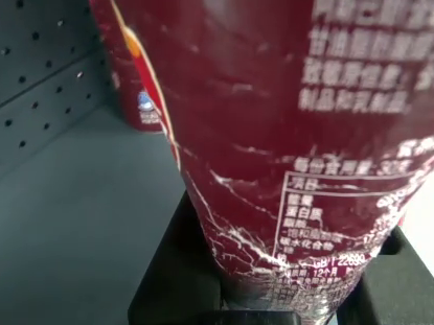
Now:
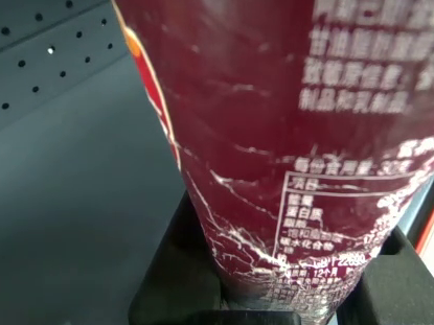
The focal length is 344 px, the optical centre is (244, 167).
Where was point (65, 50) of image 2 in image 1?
[47, 105]
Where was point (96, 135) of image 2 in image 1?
[82, 182]
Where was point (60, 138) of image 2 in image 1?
[47, 187]
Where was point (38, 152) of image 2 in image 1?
[27, 202]
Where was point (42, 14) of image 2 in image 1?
[26, 77]
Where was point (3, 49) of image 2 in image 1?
out of view
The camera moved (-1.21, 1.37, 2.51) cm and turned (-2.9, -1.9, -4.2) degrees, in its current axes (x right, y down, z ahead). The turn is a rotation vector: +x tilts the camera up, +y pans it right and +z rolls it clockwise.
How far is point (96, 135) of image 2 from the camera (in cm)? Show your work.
Same point in image 1: (82, 182)
Lens distortion: small
Without the rotation = (82, 182) rotated by (2.9, 1.9, 4.2) degrees = (96, 153)
Disparity in y = 153 - 135 = 18 px
Pixels from centre = 153 - 167 = -14 px
Depth = (focal length · move down - pixels from centre · move ahead) / disparity = (344 · 1.37 - (-14) · 2.51) / 18 = (471.28 - (-35.14)) / 18 = 506.42 / 18 = 28.1 cm
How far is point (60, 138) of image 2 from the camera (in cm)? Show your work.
Same point in image 1: (47, 187)
Lens distortion: small
Without the rotation = (47, 187) rotated by (2.9, 1.9, 4.2) degrees = (62, 156)
Disparity in y = 156 - 138 = 18 px
Pixels from centre = 156 - 167 = -11 px
Depth = (focal length · move down - pixels from centre · move ahead) / disparity = (344 · 1.37 - (-11) · 2.51) / 18 = (471.28 - (-27.61)) / 18 = 498.89 / 18 = 27.7 cm
